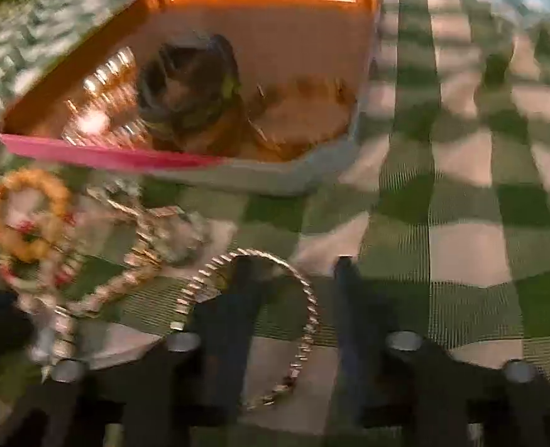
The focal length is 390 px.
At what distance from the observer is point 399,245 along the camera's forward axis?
14.1cm

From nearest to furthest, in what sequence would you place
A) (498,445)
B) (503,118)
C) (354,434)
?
(498,445) → (354,434) → (503,118)

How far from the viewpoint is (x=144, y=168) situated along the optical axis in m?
0.181

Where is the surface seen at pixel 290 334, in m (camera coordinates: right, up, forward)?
(0.005, -0.038, 0.128)

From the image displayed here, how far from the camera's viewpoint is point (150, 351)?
8.0cm

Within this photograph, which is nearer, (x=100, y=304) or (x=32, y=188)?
(x=100, y=304)

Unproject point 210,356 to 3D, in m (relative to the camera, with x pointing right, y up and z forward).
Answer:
(-0.014, -0.029, 0.079)

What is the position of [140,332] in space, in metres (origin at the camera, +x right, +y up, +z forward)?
(-0.050, -0.042, 0.136)

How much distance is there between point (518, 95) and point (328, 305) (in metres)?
0.174

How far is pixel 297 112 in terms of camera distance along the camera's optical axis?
205mm

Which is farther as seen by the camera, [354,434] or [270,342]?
[270,342]

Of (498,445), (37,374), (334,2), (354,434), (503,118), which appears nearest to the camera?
(498,445)

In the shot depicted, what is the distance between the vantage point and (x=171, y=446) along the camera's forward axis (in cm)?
5.6

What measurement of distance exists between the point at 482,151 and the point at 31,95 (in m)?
0.310

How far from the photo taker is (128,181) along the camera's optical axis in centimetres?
18.6

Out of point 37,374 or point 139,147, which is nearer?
point 37,374

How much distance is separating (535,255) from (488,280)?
2.4 centimetres

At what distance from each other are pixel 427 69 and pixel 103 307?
0.742 ft

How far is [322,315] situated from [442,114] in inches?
4.92

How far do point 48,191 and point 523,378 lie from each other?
8.34 inches

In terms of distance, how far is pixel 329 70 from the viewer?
0.764 ft

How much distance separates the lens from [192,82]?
0.199 meters

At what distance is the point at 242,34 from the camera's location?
281 mm
